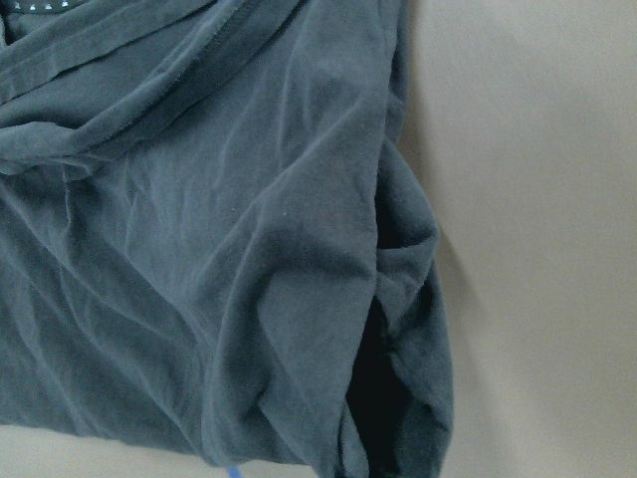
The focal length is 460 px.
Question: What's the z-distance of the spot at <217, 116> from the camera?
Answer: Approximately 24.7cm

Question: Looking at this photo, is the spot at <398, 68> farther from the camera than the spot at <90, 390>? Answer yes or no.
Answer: No

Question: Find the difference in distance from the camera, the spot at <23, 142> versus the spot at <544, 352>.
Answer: Approximately 7.8cm

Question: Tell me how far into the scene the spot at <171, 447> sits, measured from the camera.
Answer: Approximately 30.0cm

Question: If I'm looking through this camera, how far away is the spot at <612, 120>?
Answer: Approximately 19.9cm

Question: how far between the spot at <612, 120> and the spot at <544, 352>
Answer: Approximately 10.7cm

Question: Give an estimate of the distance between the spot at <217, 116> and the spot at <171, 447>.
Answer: Approximately 21.3cm

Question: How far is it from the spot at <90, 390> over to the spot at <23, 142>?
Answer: Approximately 17.0cm

